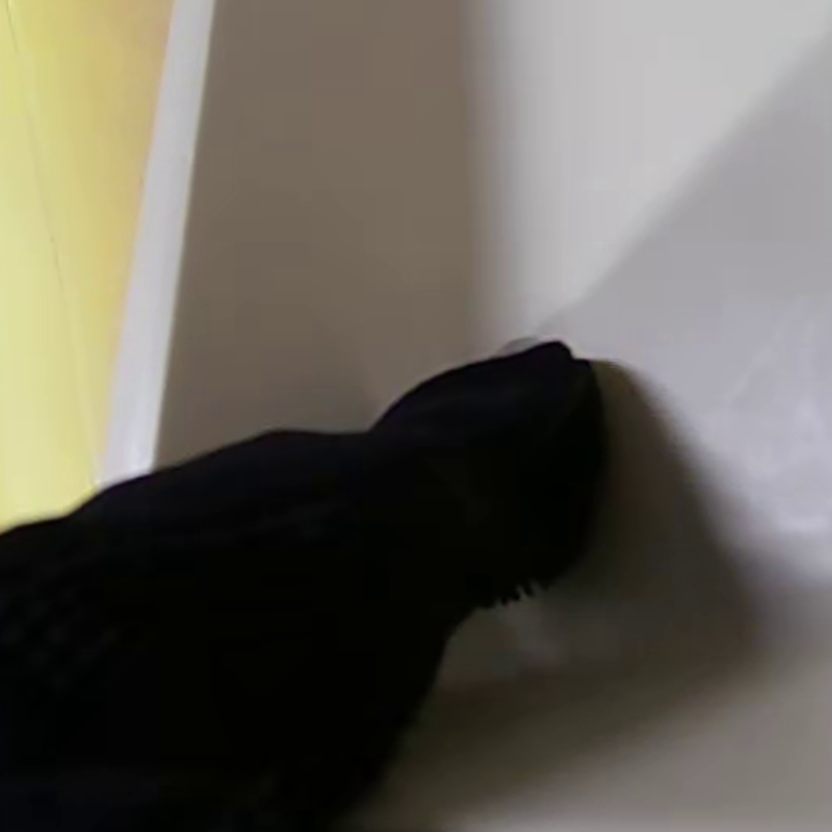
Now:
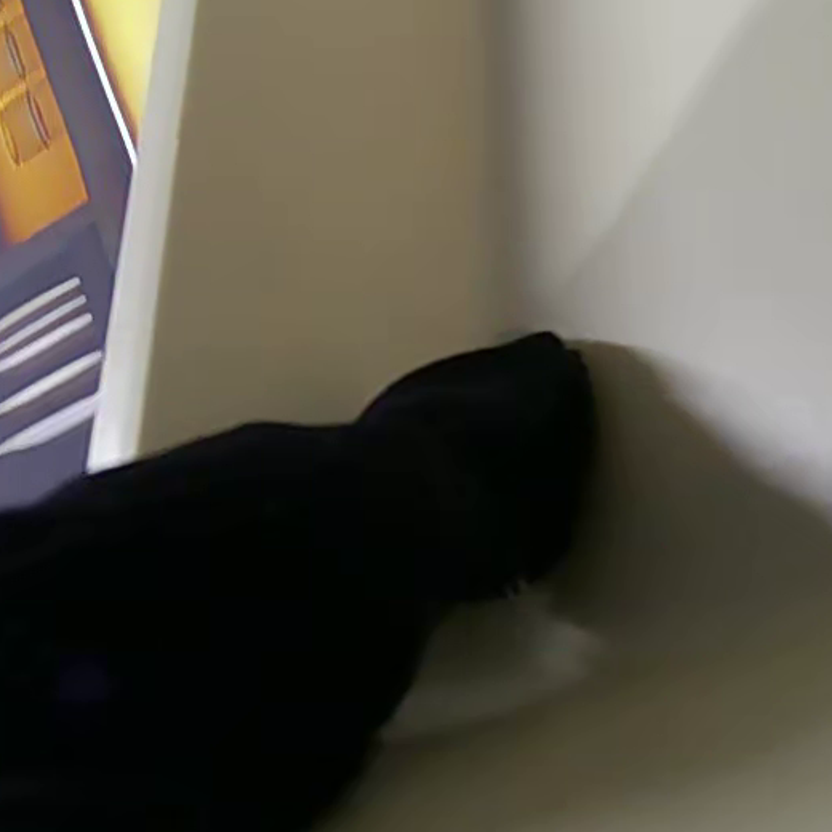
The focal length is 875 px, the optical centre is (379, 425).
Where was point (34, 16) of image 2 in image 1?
out of view
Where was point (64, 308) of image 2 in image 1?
out of view
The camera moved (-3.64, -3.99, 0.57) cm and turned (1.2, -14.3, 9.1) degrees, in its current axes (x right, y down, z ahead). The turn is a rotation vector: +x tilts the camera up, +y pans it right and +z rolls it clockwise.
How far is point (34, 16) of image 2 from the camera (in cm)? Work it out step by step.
Same point in image 1: out of view, so can't triangulate
Depth by eye ≈ 54.8 cm
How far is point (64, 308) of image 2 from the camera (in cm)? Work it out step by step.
Same point in image 1: out of view, so can't triangulate
Depth by eye ≈ 51.4 cm
